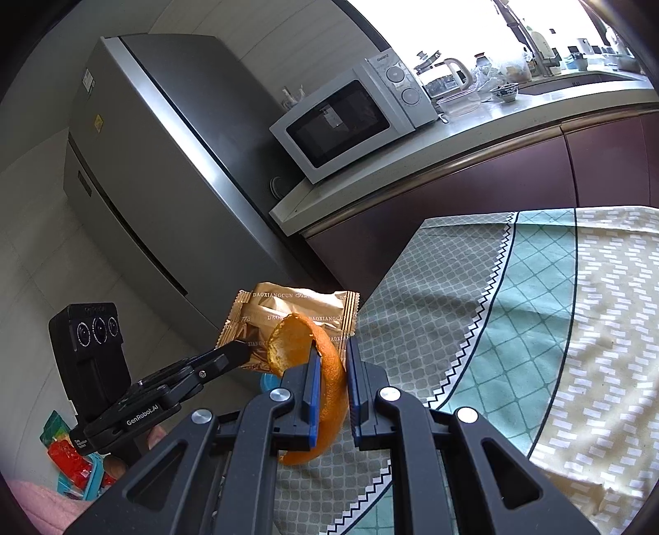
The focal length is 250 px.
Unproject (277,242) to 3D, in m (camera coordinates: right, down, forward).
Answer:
(-0.146, -0.116, 0.675)

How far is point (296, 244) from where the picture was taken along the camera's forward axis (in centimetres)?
71.9

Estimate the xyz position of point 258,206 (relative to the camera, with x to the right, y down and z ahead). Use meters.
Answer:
(-0.200, -0.215, 0.647)

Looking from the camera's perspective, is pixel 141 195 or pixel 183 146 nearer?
pixel 183 146

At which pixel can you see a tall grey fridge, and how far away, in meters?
[165,181], 0.545 meters

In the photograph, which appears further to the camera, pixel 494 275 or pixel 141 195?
pixel 141 195

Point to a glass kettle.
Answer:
(447, 78)

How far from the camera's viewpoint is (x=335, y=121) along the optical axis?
0.620 metres

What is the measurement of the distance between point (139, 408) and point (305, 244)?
673 millimetres

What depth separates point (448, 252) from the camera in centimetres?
30.6

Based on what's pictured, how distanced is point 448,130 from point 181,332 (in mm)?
1446

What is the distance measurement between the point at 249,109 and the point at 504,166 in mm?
849

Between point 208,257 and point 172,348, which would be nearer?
point 208,257

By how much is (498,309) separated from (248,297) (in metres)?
0.226

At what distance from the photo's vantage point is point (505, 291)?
208 mm

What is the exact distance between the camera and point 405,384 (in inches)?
8.32

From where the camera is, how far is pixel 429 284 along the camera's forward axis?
0.947ft

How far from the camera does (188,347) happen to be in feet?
4.171

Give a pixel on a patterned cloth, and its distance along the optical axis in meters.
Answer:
(547,296), 0.171 meters

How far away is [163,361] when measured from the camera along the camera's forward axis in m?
1.131
